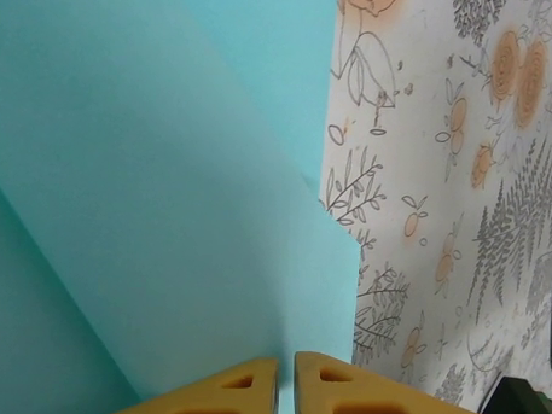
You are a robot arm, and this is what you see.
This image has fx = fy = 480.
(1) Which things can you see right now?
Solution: I can see light-blue paper-like sheets, a plant-patterned surface, yellow gripper fingers and a dark object in the corner.
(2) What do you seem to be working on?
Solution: I seem to be handling or folding a light-blue, paper-like sheet.
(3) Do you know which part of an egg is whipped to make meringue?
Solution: The egg white.
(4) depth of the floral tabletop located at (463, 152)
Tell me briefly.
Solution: I'd estimate 0.173 m.
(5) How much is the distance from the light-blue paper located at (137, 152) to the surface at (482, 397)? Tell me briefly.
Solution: My estimate is 0.305 m.
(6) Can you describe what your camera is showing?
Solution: Sheets of light-blue, paper-like material lie on a pale surface printed with leaves, plants and orange accents, with my yellow gripper fingers at the bottom edge.
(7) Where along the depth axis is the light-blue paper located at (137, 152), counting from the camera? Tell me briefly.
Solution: About 0.068 m from the camera.
